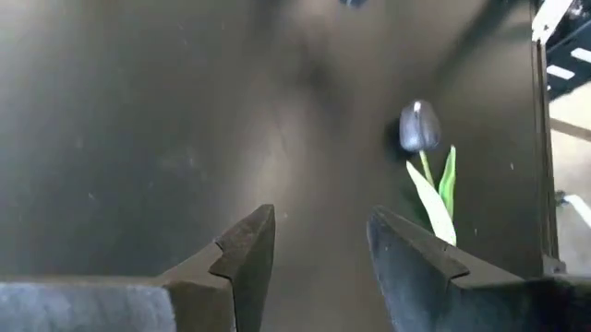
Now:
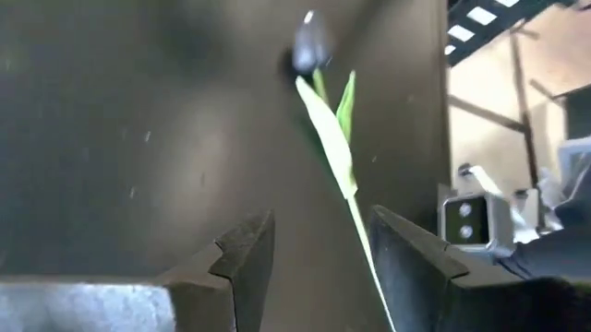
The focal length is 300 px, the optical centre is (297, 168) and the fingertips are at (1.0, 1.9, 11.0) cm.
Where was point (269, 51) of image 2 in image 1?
[374, 122]
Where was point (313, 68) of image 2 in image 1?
[420, 149]
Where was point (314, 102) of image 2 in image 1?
[422, 185]
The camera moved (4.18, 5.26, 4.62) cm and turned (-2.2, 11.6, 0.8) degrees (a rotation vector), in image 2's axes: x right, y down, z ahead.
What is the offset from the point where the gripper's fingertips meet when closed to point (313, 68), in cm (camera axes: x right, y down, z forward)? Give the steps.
In image 1: (420, 149)
Lens distortion: small
Corrected for the turn = (420, 149) rotated by (2.2, -11.6, -0.8) degrees = (354, 138)
Shift in y = 138 - 68 = 70 px
Pixels from centre = 138 - 168 = -30 px
Depth = (focal length * move down - pixels from centre * move ahead) / shift = (300 * 5.26 - (-30) * 4.62) / 70 = (1578 - (-138.6)) / 70 = 1716.6 / 70 = 24.5 cm
Right of the camera = (x - centre x) * depth / focal length = (313 - 297) * 24.5 / 300 = 1.3 cm
Down from the camera = (y - centre y) * depth / focal length = (68 - 168) * 24.5 / 300 = -8.2 cm
Offset = (right, down, depth) - fingertips = (1.3, -8.2, 24.5) - (1.0, 1.9, 11.0) = (0.3, -10.1, 13.5) cm
Between the fingers? no
